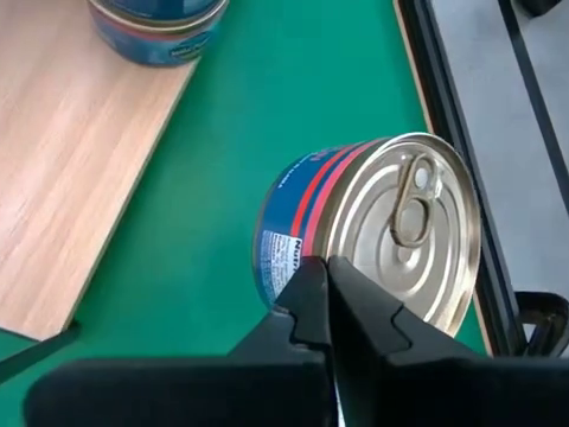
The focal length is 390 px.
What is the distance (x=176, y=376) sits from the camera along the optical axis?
35mm

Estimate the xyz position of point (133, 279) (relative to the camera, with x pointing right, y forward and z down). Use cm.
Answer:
(-10.1, 25.8, 4.4)

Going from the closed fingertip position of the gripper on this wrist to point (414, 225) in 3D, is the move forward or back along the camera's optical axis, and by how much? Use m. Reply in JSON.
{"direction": "forward", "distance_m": 0.028}

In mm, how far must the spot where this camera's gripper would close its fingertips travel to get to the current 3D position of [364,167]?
38

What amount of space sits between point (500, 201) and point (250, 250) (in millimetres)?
1349

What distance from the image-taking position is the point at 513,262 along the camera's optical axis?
52.63 inches

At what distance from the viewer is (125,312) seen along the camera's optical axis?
0.831ft

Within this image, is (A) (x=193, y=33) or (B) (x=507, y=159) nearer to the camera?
(A) (x=193, y=33)

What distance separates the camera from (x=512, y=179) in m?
1.41

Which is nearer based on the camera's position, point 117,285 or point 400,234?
point 400,234

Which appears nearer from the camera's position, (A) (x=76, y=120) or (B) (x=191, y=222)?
(A) (x=76, y=120)

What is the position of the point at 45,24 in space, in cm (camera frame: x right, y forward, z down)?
(-14.4, 23.1, -11.4)

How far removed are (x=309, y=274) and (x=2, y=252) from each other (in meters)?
0.19

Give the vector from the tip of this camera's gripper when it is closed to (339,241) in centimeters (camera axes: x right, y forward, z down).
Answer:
(0.7, 0.7, -1.0)

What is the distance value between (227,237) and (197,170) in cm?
5.4

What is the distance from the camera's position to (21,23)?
227 mm

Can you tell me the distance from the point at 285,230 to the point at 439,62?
300mm

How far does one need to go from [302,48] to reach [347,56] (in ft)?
0.14

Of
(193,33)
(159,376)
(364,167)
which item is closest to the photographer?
(159,376)

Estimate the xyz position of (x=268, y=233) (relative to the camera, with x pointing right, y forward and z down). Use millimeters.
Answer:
(-6, 135, 7)

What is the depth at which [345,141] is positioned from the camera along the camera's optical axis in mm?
323

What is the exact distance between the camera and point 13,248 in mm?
204

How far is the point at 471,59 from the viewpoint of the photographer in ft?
4.85

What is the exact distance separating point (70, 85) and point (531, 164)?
1611mm

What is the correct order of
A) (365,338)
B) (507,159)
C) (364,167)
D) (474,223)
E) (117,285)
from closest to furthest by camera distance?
(365,338)
(364,167)
(474,223)
(117,285)
(507,159)

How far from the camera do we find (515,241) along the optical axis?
1.35 metres

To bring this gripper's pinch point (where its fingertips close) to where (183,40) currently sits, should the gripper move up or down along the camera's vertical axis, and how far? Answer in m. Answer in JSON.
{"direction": "up", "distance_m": 0.118}
